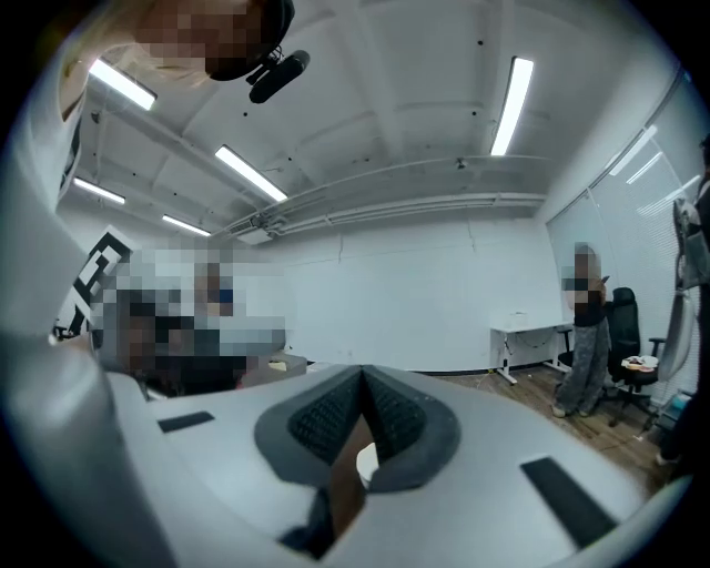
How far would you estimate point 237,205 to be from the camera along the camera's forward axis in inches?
120.46

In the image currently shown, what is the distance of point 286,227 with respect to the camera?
309.2cm

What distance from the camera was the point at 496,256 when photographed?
2.322m

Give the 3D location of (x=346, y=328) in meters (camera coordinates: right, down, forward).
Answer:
(-0.328, 0.825, 2.984)

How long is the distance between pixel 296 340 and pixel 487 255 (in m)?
3.964

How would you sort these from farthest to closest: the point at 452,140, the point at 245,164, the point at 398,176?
the point at 398,176
the point at 452,140
the point at 245,164

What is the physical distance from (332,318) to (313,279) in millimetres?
933

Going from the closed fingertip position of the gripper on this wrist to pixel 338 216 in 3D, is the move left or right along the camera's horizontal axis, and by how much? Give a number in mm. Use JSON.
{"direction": "left", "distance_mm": 440}

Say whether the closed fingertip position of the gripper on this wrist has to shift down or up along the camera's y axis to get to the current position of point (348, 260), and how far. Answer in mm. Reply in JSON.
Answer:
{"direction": "up", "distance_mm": 518}

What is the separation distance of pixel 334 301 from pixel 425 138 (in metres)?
3.294

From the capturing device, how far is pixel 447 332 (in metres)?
2.438

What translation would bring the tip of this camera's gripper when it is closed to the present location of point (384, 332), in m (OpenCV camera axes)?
(0.346, 0.770, 2.660)

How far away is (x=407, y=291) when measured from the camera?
107.76 inches

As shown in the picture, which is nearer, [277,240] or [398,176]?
[398,176]

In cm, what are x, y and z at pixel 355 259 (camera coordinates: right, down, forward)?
(-17.0, -47.9, 313.1)

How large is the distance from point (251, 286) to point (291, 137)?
3663mm

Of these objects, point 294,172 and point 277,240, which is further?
point 277,240

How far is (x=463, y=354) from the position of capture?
90.59 inches

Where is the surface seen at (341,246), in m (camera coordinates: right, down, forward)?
(-0.470, -0.753, 3.275)

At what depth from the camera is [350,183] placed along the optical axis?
9.841ft

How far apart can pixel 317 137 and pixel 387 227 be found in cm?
197.2

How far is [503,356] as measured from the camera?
2.044 m

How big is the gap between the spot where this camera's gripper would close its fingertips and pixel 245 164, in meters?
2.509

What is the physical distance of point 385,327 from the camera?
2.769 meters

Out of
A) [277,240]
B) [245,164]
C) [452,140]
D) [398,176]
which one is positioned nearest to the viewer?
[245,164]

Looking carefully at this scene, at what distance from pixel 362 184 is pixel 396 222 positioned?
104.8cm
